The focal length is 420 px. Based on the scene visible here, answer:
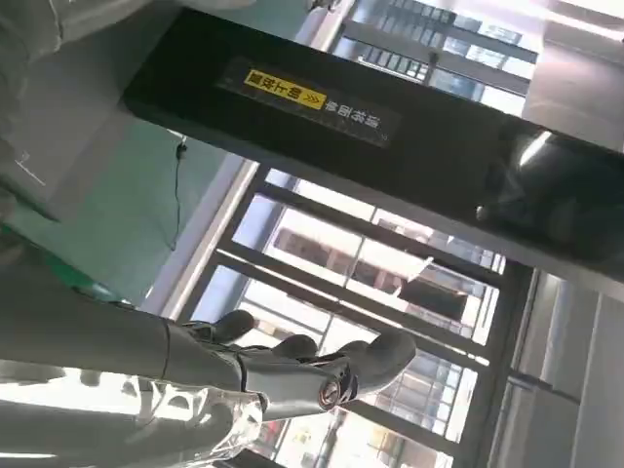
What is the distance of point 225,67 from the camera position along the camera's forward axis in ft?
1.521

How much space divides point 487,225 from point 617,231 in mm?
122

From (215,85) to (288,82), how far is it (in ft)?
0.259

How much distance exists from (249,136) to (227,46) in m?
0.116

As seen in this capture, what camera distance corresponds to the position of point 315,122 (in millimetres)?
441

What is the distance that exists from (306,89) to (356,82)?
0.054 metres

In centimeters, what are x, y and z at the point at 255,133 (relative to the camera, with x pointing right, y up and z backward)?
(-5.9, 10.6, -44.1)

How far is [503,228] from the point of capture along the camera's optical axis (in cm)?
41.0

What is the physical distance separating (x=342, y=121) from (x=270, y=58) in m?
0.111

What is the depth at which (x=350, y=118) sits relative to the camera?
44.0 cm

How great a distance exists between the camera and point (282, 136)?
0.439 metres

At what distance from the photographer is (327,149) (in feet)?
1.422

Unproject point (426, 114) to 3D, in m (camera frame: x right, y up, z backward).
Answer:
(0.118, 0.124, -0.439)

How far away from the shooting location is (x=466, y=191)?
41.8 cm

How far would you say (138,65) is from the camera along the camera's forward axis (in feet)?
1.526

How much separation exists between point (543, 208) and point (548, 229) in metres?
0.021

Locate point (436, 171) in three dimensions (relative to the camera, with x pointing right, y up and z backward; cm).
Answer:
(12.4, 6.3, -42.4)

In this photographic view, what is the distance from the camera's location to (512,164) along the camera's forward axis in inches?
16.62
